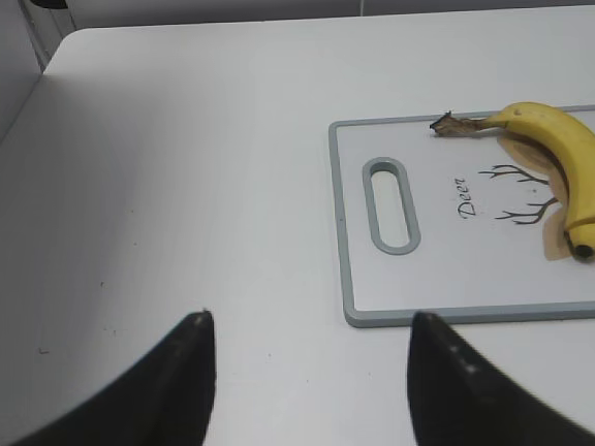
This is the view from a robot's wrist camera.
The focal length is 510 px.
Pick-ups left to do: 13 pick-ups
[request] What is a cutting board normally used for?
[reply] Chopping and slicing food
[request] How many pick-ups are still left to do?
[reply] 13 pick-ups
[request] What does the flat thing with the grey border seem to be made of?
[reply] It seems to be made of plastic.
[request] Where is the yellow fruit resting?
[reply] On the cutting board
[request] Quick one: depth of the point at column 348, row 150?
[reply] Approx. 48.8 centimetres.
